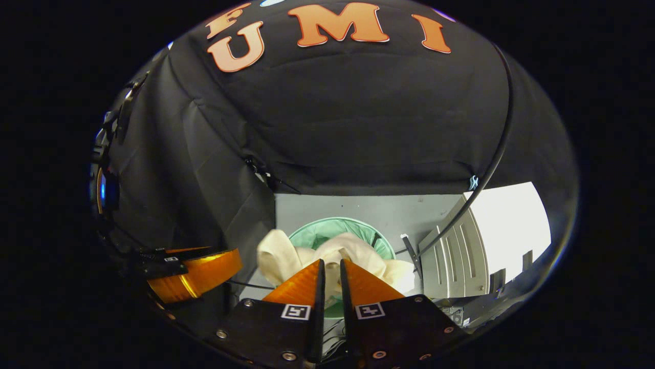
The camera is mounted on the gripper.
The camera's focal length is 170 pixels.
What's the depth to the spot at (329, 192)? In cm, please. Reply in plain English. 101.5 centimetres, roughly.
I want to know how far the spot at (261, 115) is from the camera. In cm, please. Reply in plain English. Roughly 62.7 centimetres.
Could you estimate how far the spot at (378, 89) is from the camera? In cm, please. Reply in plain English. I'd estimate 52.0 centimetres.
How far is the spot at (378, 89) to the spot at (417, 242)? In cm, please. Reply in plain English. My estimate is 94.6 centimetres.
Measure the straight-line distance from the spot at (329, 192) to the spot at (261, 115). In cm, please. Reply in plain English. Close to 64.0 centimetres.
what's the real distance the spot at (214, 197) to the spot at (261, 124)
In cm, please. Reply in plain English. Looks like 46.1 centimetres.
